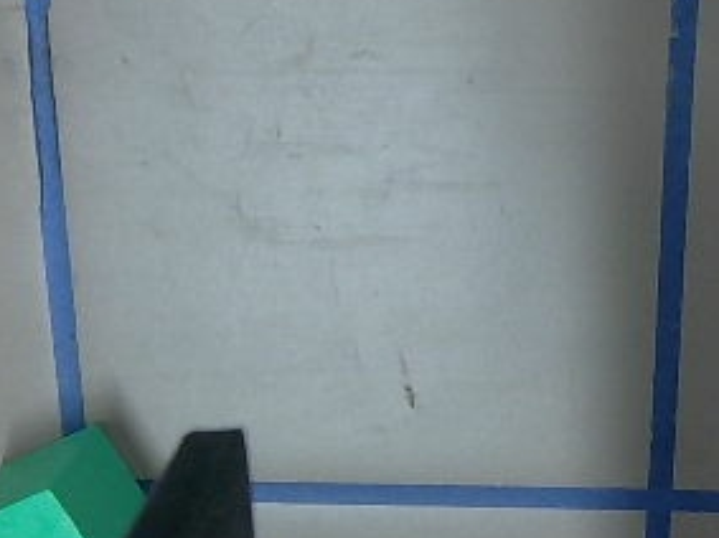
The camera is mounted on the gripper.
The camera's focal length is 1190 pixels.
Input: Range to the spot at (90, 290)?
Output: roughly 49.1 centimetres
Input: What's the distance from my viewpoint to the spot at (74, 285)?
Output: roughly 49.1 centimetres
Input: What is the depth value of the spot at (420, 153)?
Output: roughly 45.0 centimetres
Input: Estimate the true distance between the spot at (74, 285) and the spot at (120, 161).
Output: roughly 5.6 centimetres
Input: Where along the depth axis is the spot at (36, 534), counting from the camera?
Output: roughly 47.7 centimetres
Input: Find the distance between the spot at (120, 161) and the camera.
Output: roughly 46.9 centimetres
